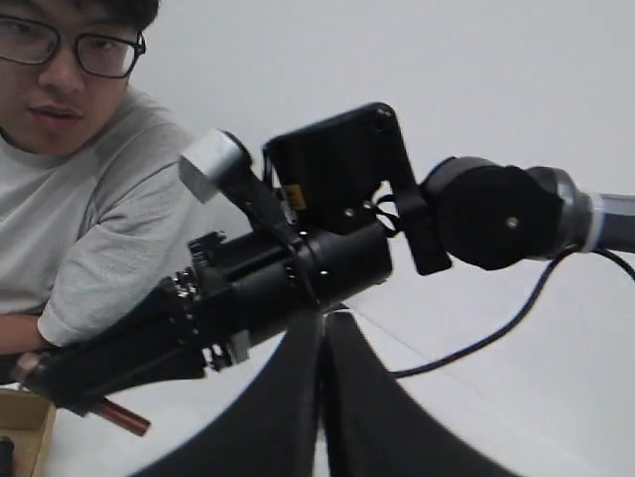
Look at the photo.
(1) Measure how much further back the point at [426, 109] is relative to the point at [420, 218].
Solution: Just about 43.4cm.
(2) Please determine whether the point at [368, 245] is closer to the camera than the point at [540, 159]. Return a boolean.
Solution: True
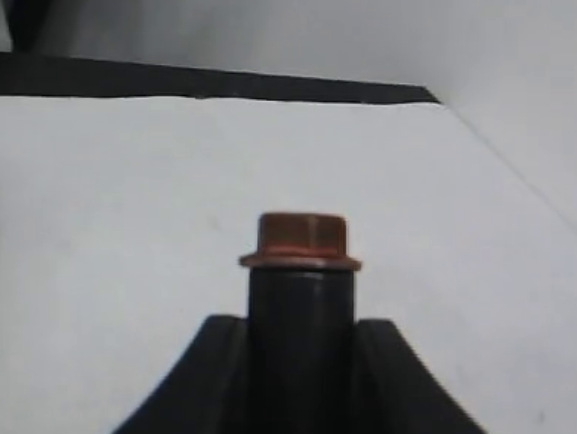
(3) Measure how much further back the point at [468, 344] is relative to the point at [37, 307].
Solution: Just about 15.5cm.
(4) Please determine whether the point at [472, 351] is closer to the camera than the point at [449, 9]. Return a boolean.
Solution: True
